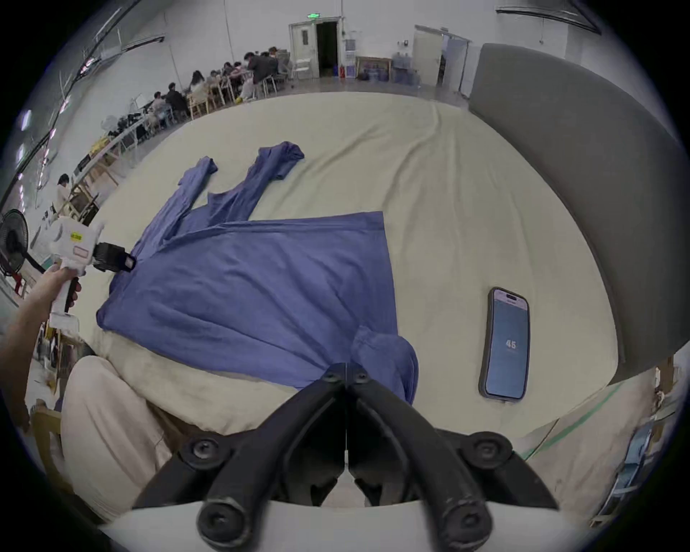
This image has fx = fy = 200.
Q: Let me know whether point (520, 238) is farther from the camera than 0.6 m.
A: no
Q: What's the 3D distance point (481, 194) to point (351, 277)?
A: 0.338 m
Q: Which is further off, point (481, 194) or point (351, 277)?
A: point (481, 194)
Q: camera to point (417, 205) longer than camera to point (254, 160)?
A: no
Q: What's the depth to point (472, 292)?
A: 0.238 m
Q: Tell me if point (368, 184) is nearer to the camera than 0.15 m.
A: no
